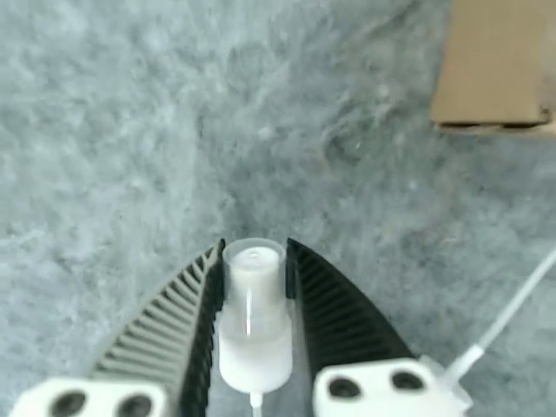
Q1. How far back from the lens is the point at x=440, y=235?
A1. 143 millimeters

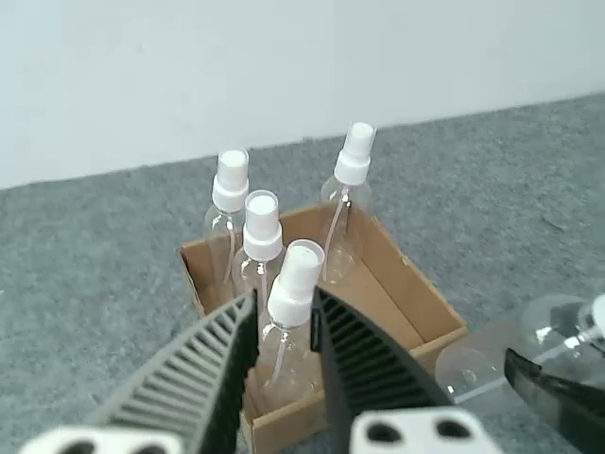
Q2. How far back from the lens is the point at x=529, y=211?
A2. 483 millimeters

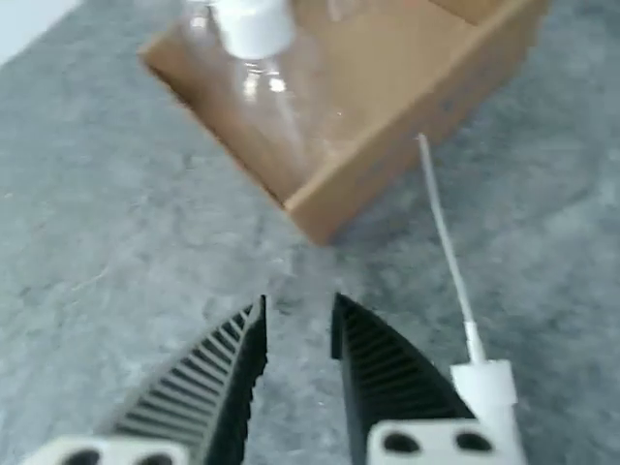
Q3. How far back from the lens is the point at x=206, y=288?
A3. 235 millimeters

